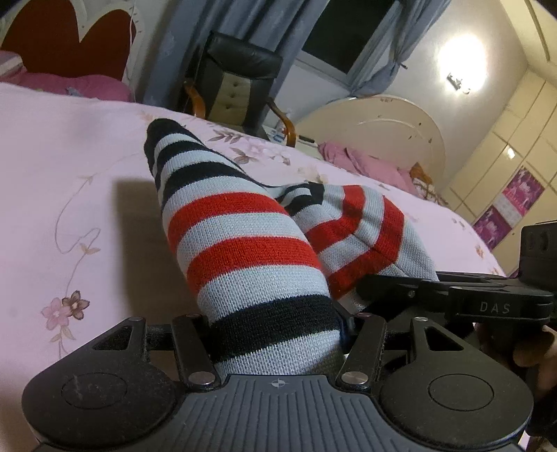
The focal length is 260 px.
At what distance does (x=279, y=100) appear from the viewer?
159.7 cm

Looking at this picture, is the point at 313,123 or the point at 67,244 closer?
the point at 67,244

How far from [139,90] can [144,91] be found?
6.4cm

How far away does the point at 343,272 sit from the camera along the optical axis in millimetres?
179

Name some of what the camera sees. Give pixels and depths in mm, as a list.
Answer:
- bed (80, 181): 214 mm
- striped knit garment (240, 250): 111 mm

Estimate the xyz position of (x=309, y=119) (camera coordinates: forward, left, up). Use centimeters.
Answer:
(172.7, -21.7, 87.9)

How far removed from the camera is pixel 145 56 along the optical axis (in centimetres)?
104.0

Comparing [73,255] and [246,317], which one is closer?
[246,317]

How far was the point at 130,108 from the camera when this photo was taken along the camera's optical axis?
348 mm

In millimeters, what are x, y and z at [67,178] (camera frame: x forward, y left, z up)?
(205, 228, 68)

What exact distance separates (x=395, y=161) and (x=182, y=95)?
1.917 meters

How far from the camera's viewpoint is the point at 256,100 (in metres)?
1.302

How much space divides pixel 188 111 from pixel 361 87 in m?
1.261

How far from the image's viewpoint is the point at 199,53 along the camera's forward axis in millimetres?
1030

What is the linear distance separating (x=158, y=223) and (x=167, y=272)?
0.057 meters

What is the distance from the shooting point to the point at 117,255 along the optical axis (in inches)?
7.50

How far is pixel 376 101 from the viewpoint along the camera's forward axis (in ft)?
5.547

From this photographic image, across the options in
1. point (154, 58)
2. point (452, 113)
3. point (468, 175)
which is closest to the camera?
point (154, 58)
